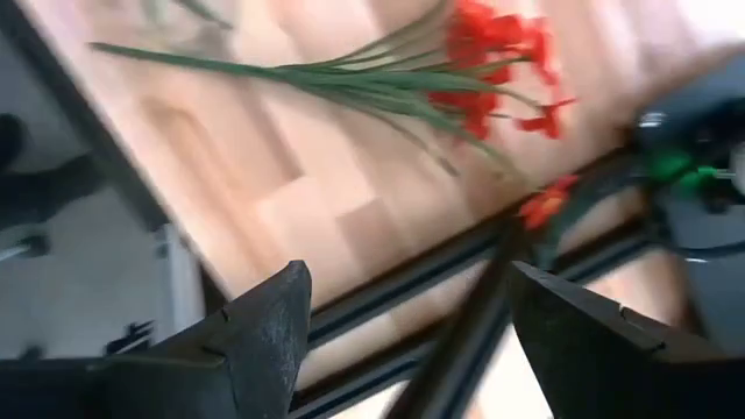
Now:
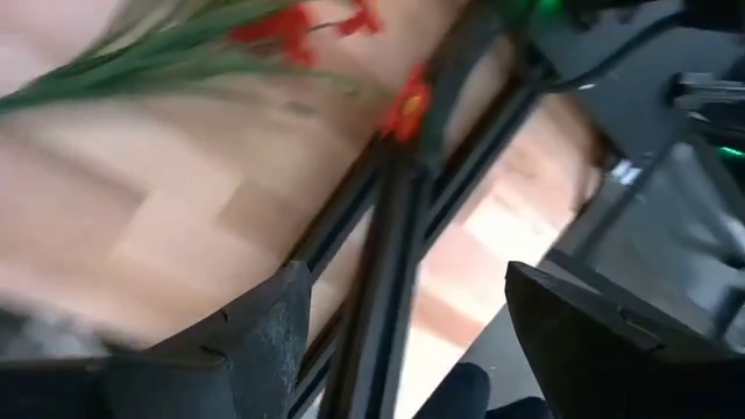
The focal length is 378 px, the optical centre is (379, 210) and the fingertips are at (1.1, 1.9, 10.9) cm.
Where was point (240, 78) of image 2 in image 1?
[416, 124]
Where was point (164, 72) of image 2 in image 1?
[369, 96]
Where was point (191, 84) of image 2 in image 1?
[380, 113]
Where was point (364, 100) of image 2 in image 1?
[503, 184]
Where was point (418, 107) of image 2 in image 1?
[554, 208]
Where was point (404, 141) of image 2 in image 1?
[530, 228]
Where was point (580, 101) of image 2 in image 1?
[684, 270]
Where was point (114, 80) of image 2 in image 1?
[332, 88]
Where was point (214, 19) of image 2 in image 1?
[428, 78]
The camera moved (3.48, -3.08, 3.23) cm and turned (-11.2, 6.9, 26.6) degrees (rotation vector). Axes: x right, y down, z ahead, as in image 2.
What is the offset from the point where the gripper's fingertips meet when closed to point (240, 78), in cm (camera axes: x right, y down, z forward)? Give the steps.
Same point in image 1: (416, 124)
Lens distortion: small
Without the rotation = (416, 124) rotated by (11.2, -6.9, -26.6) degrees = (310, 46)
Disparity in x = 310 - 240 = 70 px
Pixels from centre = 310 - 379 = -69 px
Depth = (focal length * move right - pixels from centre * move ahead) / disparity = (378 * 3.48 - (-69) * 3.23) / 70 = (1315.44 - (-222.87)) / 70 = 1538.31 / 70 = 22.0 cm
Right of the camera = (x - centre x) * depth / focal length = (240 - 379) * 22.0 / 378 = -8.1 cm
Down from the camera = (y - centre y) * depth / focal length = (78 - 210) * 22.0 / 378 = -7.7 cm
Offset = (right, down, depth) - fingertips = (-8.1, -7.7, 22.0) - (1.1, 1.9, 10.9) = (-9.2, -9.6, 11.1) cm
Between the fingers? no
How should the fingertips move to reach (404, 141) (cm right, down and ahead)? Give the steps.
Same point in image 1: (530, 228)
Lens distortion: small
Without the rotation = (530, 228) rotated by (11.2, -6.9, -26.6) degrees = (459, 98)
Disparity in x = 459 - 404 = 55 px
Pixels from centre = 459 - 379 = 80 px
Depth = (focal length * move right - pixels from centre * move ahead) / disparity = (378 * 3.48 - 80 * 3.23) / 55 = (1315.44 - 258.4) / 55 = 1057.04 / 55 = 19.2 cm
Right of the camera = (x - centre x) * depth / focal length = (404 - 379) * 19.2 / 378 = 1.3 cm
Down from the camera = (y - centre y) * depth / focal length = (141 - 210) * 19.2 / 378 = -3.5 cm
Offset = (right, down, depth) - fingertips = (1.3, -3.5, 19.2) - (1.1, 1.9, 10.9) = (0.2, -5.4, 8.3) cm
Between the fingers? no
